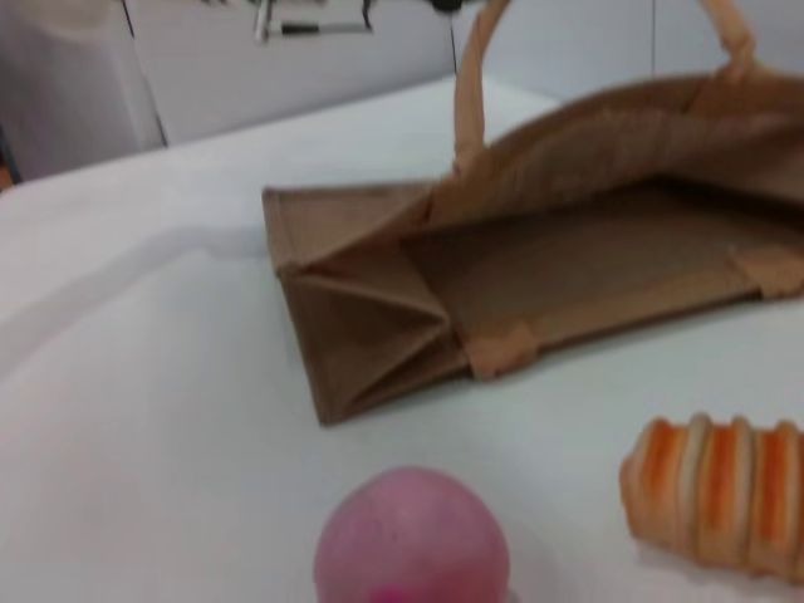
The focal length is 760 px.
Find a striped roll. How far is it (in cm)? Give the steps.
Pixel: (719, 494)
Endpoints: (707, 566), (722, 423)
Size in the image = √((722 − 707)² + (566 − 423)²) = 144 px
Real size ≈ 5.5 cm
Distance = focal length × real size ÷ size in the image = 760 × 5.5 ÷ 144 = 29.0 cm
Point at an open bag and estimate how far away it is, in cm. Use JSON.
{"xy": [528, 278], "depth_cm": 49.7}
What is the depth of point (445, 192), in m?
0.445
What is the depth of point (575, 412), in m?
0.391
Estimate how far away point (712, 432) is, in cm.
30.3
